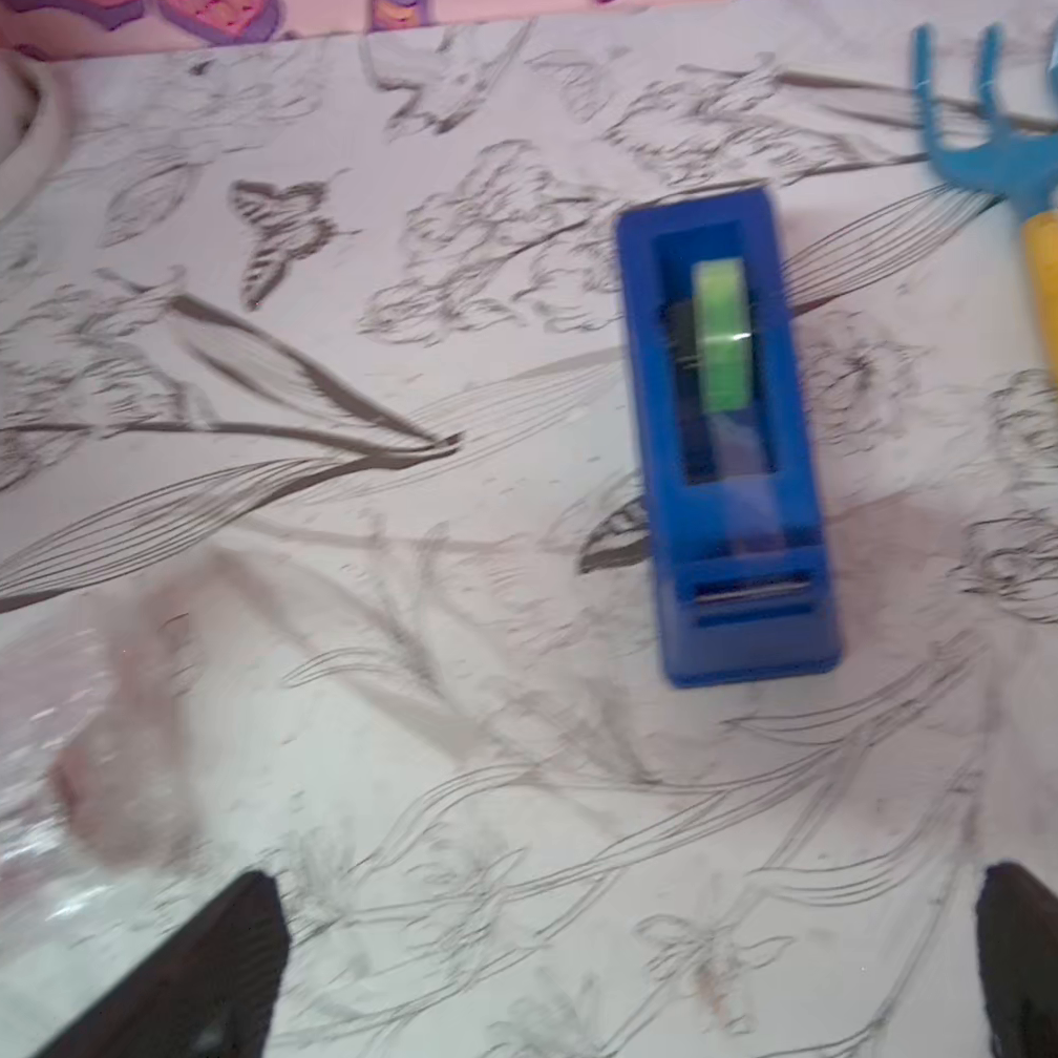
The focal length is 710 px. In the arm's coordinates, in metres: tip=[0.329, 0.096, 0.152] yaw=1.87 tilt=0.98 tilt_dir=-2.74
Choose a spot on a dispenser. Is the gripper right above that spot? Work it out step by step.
Dispenser: pixel (733, 438)
Where the gripper would land: (697, 924)
Error right in the image ≈ 0.020 m
Error up in the image ≈ 0.130 m
Image right, in the arm's axes = (cos(yaw), sin(yaw)) = (cos(1.87), sin(1.87)) = (-0.295, 0.956)
Image up, in the arm's axes = (-sin(yaw), cos(yaw)) = (-0.956, -0.295)
Move = error right * image right + error up * image up = 0.020 * (-0.295, 0.956) + 0.130 * (-0.956, -0.295) = (-0.130, -0.019) m
Goal = tip + move = (0.329, 0.096) + (-0.130, -0.019) = (0.199, 0.077) m
Distance to move = sqrt((-0.130)^2 + (-0.019)^2) = 0.131 m
Lined up (within 0.02 m)? 0.131 >= 0.02, so no
